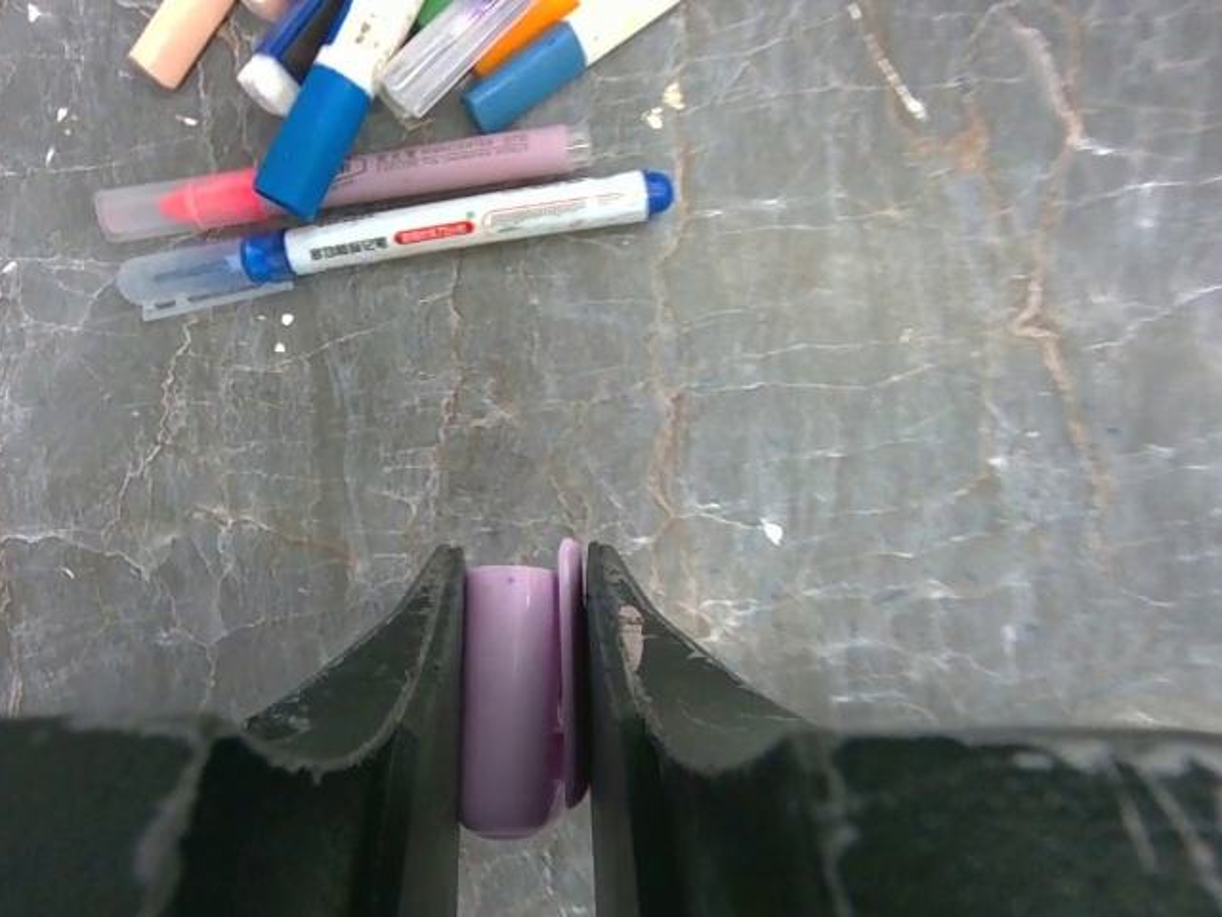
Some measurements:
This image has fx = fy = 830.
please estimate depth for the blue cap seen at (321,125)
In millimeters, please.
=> 181mm
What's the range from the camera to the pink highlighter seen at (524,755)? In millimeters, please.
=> 115mm
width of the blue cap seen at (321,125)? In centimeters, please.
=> 1.5cm
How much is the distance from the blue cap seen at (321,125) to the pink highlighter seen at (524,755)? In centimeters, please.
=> 14.0cm
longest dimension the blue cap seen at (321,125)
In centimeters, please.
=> 3.1cm
